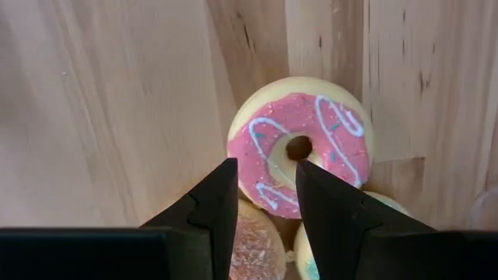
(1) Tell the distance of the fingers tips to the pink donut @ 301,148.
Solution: My estimate: 7 cm.
